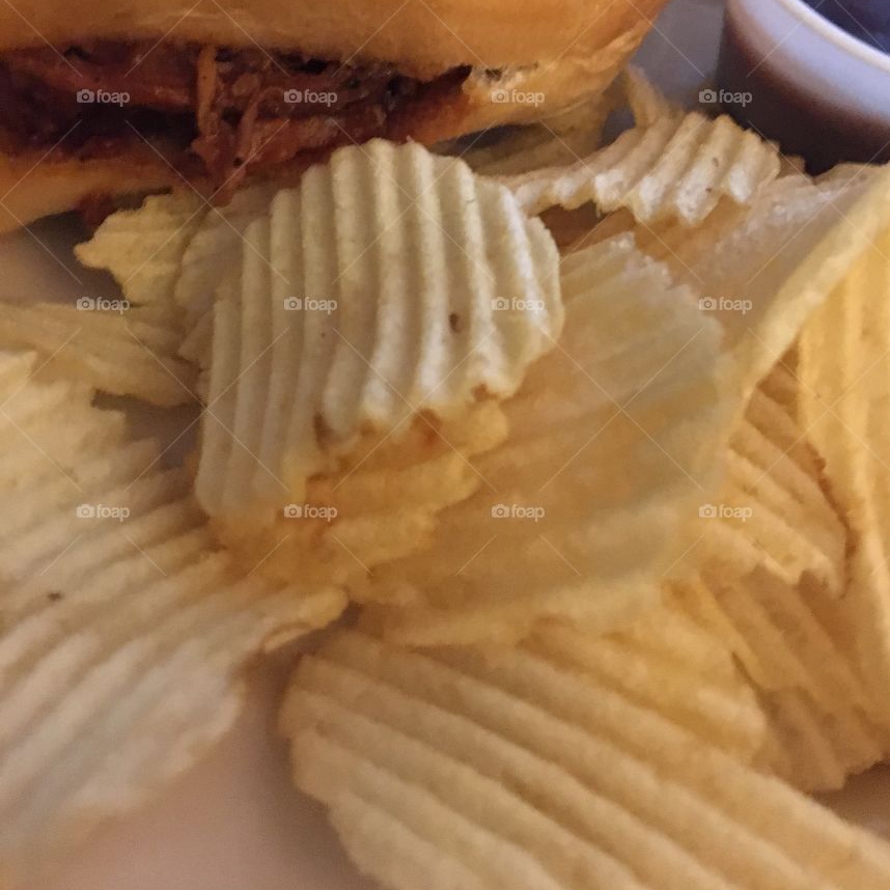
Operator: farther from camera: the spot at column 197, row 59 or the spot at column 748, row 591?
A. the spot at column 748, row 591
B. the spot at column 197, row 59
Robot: B. the spot at column 197, row 59
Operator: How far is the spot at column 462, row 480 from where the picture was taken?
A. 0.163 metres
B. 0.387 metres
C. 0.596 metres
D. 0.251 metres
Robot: A. 0.163 metres
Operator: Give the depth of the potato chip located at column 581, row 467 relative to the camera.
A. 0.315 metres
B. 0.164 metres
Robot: B. 0.164 metres
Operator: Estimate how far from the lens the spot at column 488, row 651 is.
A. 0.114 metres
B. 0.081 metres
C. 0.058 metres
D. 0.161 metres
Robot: D. 0.161 metres
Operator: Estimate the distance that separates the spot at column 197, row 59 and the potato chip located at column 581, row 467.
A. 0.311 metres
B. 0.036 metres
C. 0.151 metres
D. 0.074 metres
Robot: D. 0.074 metres
